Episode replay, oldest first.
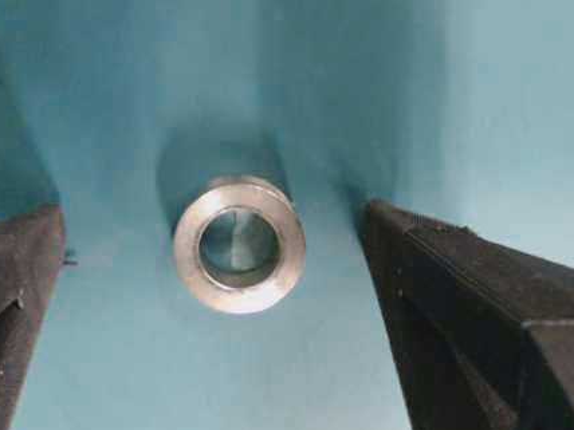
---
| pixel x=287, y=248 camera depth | 15.6 cm |
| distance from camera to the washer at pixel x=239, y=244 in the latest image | 16.7 cm |
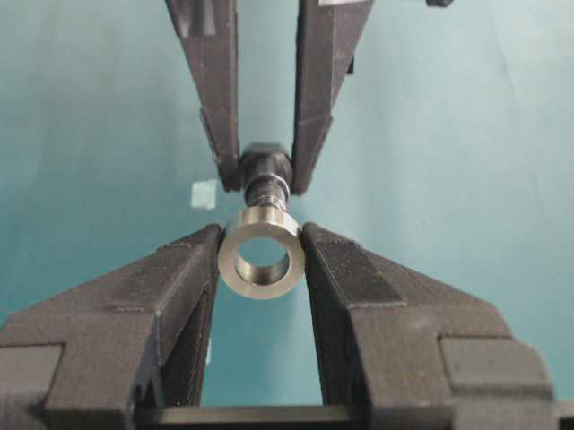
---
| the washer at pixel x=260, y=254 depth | 24.8 cm |
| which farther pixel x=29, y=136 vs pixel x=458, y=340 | pixel x=29, y=136 |
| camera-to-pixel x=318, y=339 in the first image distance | 17.3 cm |
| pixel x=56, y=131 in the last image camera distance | 26.8 cm |
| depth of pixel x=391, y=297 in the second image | 8.6 cm |
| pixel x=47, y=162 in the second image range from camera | 26.0 cm |
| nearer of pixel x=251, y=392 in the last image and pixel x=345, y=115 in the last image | pixel x=251, y=392 in the last image |
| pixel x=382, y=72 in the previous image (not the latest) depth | 16.3 cm |
